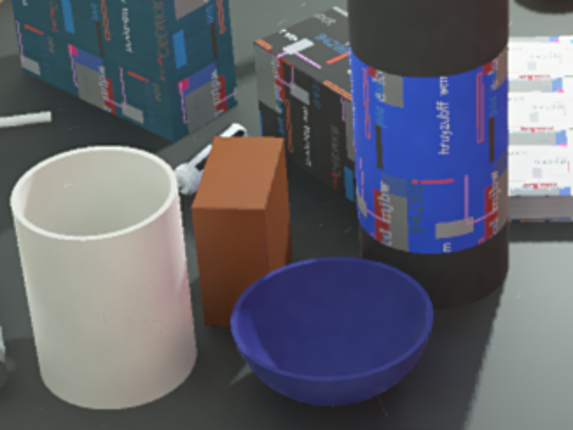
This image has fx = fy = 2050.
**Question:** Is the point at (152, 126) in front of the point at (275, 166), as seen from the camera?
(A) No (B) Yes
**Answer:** A

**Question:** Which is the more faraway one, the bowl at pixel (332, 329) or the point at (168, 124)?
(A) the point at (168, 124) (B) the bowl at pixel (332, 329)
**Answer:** A

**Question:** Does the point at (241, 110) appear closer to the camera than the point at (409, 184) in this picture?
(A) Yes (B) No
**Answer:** B

